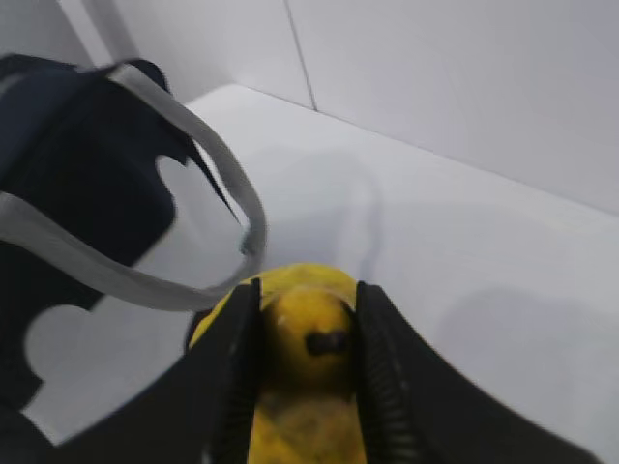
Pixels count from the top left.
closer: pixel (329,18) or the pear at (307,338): the pear at (307,338)
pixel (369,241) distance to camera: 45.5 cm
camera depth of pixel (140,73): 27.5 cm
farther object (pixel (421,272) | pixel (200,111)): pixel (200,111)
